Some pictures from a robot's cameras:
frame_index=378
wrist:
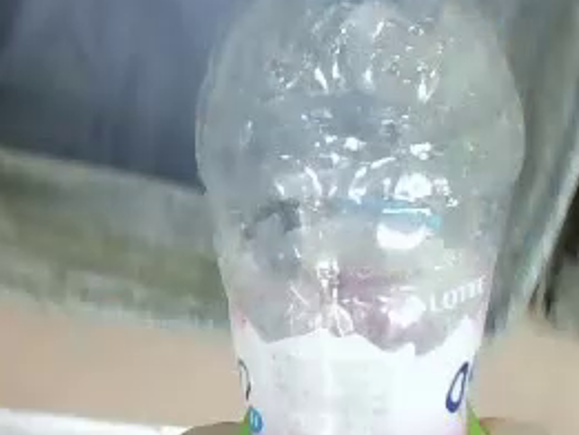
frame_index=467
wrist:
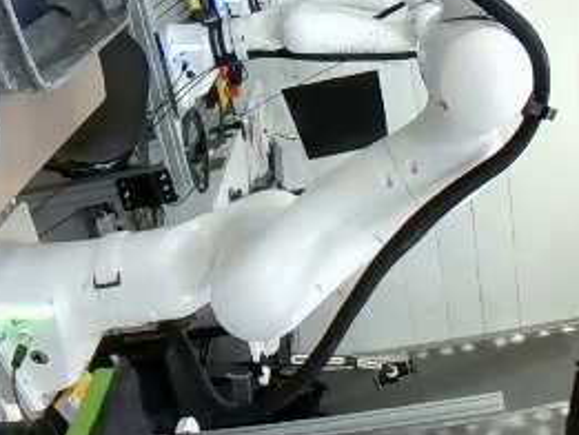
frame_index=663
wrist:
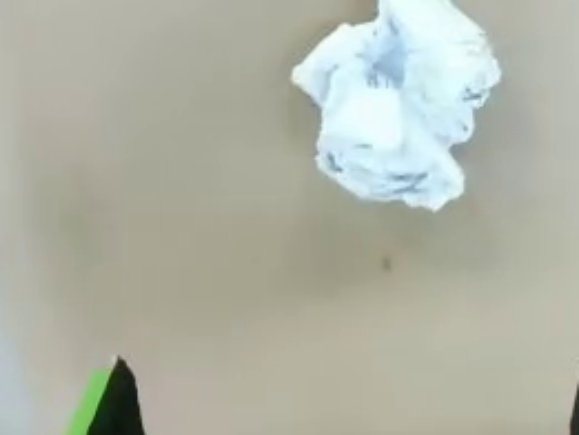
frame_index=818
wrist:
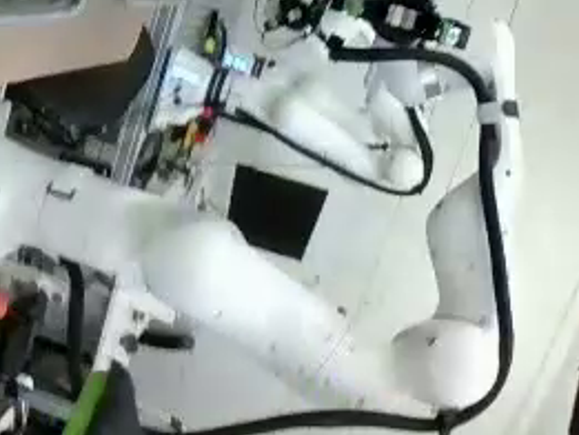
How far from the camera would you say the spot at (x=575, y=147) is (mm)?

3694 millimeters.

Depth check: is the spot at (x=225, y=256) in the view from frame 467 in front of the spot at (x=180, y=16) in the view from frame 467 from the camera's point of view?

Yes.

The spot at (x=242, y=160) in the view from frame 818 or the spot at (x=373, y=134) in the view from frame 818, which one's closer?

The spot at (x=373, y=134) in the view from frame 818.

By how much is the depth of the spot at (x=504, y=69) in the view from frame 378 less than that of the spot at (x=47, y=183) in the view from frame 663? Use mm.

141 millimeters.

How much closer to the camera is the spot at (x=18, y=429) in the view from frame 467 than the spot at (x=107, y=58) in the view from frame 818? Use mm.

178 millimeters.

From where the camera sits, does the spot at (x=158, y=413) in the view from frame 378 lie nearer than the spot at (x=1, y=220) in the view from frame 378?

No.

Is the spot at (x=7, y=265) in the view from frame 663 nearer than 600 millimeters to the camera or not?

Yes.

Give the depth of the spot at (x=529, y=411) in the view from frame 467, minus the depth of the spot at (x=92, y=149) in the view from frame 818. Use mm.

1655 millimeters.

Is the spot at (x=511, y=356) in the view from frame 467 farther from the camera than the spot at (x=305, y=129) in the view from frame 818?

Yes.

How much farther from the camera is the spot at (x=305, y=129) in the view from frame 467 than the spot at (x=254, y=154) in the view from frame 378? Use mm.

2930 millimeters.

